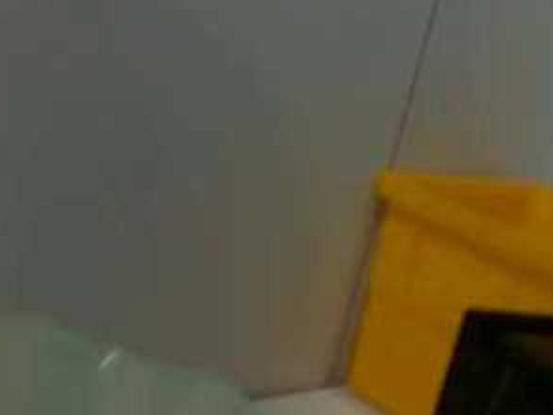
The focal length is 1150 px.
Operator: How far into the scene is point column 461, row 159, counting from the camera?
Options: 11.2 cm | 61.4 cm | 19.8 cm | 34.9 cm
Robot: 61.4 cm
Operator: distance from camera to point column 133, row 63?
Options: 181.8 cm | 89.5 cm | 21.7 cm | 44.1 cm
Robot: 44.1 cm
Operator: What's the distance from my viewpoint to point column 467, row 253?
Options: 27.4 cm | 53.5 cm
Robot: 53.5 cm
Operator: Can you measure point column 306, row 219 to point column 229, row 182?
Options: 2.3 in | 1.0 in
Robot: 2.3 in
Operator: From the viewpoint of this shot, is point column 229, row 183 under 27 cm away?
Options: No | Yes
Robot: No
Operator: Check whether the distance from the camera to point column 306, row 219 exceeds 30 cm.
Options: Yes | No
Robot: Yes
